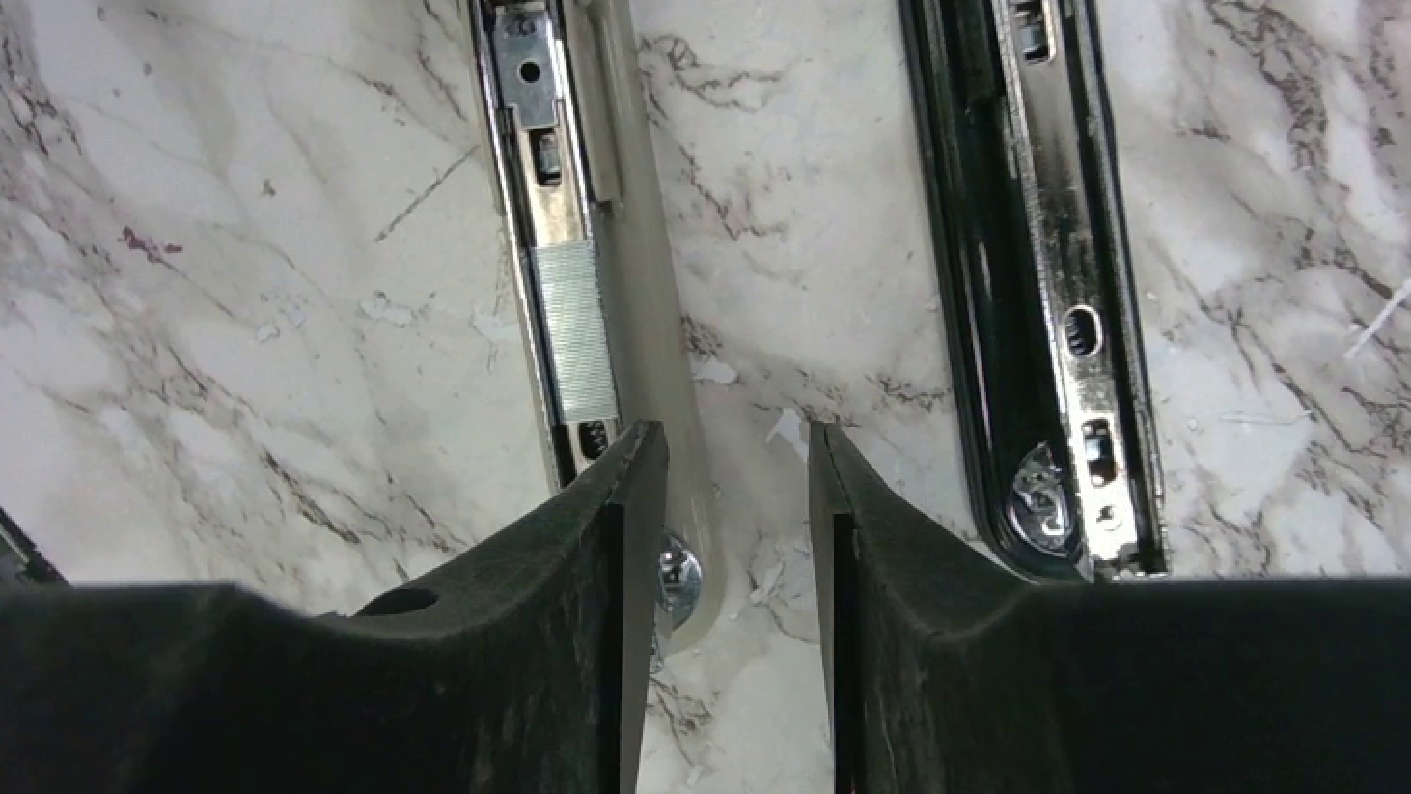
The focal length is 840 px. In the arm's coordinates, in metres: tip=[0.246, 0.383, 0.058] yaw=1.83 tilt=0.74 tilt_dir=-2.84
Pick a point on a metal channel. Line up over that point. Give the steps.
Metal channel: at (525, 80)
Where the gripper would land: (754, 392)
Offset right in the picture ≈ -0.042 m
Offset up in the picture ≈ 0.065 m
Picture right, in the arm's axes = (cos(yaw), sin(yaw)) = (cos(1.83), sin(1.83)) = (-0.256, 0.967)
Picture up, in the arm's axes = (-sin(yaw), cos(yaw)) = (-0.967, -0.256)
Move = offset right × picture right + offset up × picture up = -0.042 × (-0.256, 0.967) + 0.065 × (-0.967, -0.256) = (-0.052, -0.057) m
Target = tip + move = (0.246, 0.383) + (-0.052, -0.057) = (0.194, 0.326) m
Length of the move = √((-0.052)² + (-0.057)²) = 0.077 m
Already lined up (within 0.02 m)? 0.077 ≥ 0.02, so no
